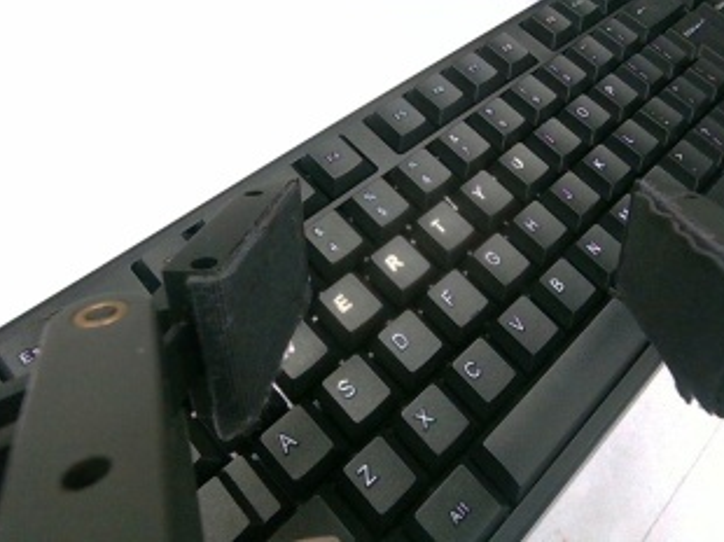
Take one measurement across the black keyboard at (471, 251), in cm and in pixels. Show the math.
Physical span ~ 13.0 cm
Endpoints: (378, 99), (592, 448)
Span in the image = sqrt((592 - 378)**2 + (448 - 99)**2) = 409 px
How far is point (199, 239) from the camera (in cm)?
8.4
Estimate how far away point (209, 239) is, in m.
0.084
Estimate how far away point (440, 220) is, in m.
0.155
